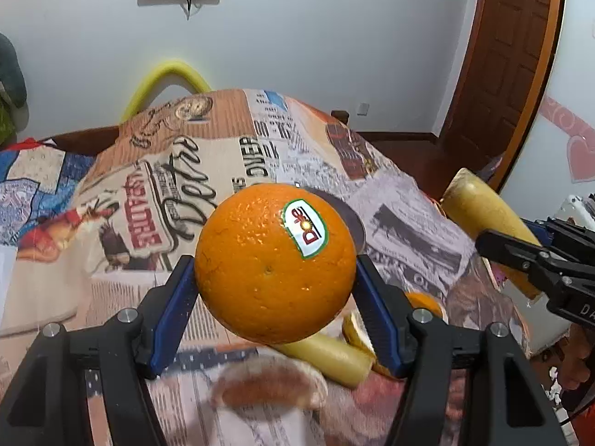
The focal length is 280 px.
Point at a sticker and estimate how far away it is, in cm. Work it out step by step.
Position in the image: (302, 221)
Endpoints: (290, 202), (320, 251)
Span in the image = √((320 - 290)² + (251 - 202)²) = 57 px
Real span ≈ 2.0 cm
Distance from the camera = focal length × real span / span in the image = 280 × 2.0 / 57 = 9.8 cm
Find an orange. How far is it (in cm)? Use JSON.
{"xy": [276, 259], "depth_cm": 9.0}
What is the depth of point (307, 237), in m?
0.093
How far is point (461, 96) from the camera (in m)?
1.824
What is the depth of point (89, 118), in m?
1.270
